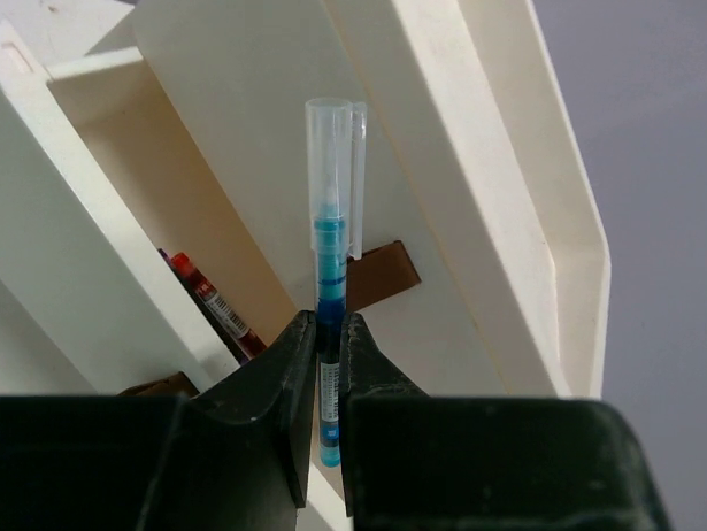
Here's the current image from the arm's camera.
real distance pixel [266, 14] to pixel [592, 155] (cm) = 48.7
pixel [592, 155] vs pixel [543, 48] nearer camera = pixel [543, 48]
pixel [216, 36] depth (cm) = 15.3
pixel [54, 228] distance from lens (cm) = 15.0
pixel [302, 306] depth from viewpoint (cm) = 20.5
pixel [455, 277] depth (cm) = 17.7
